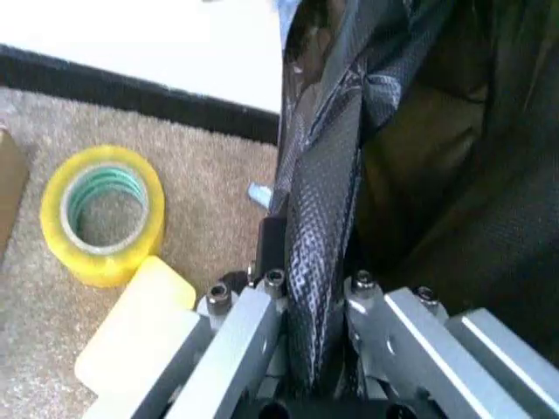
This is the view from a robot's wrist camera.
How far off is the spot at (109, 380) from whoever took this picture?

Looks like 27.3 cm.

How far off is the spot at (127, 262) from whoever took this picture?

Looks like 30.7 cm.

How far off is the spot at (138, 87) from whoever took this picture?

Looks like 37.9 cm.

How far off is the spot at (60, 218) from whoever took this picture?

Looks like 29.6 cm.

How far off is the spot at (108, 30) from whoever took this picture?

Looks like 32.3 cm.

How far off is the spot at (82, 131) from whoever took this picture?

Looks like 37.6 cm.

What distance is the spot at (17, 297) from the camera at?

It's about 29.6 cm away.

